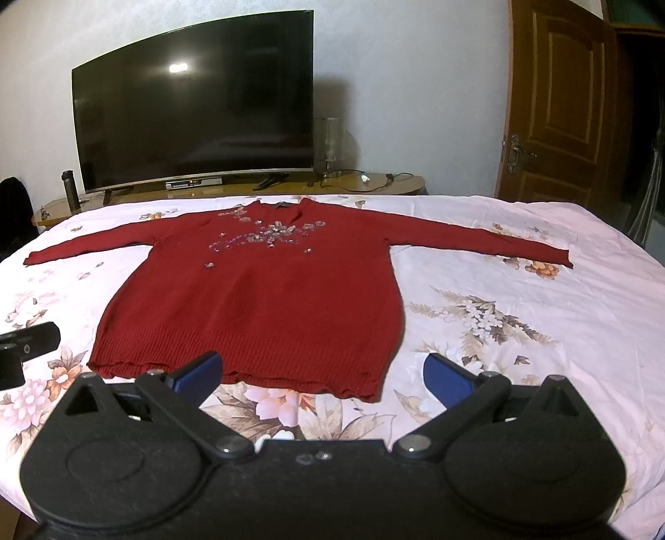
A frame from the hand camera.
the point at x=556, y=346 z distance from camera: 0.241 metres
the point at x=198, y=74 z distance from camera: 0.940 metres
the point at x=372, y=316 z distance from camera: 0.292 metres
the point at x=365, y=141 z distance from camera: 1.355 metres
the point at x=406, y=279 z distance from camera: 0.351 metres
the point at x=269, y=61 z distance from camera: 0.934 metres
